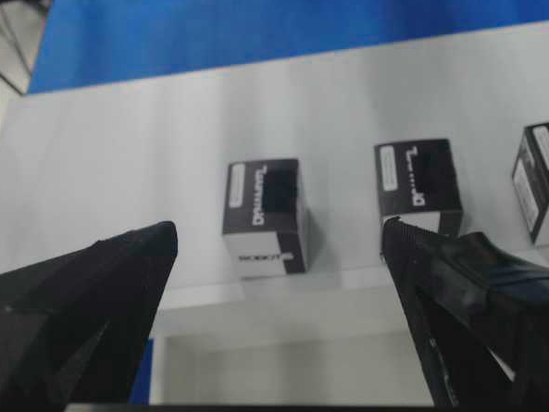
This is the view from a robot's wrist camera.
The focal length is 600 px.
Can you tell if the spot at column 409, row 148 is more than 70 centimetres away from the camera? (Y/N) N
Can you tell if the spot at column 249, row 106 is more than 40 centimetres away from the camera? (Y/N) Y
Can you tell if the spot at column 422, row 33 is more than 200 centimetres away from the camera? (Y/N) N
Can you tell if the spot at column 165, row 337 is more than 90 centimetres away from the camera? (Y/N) N
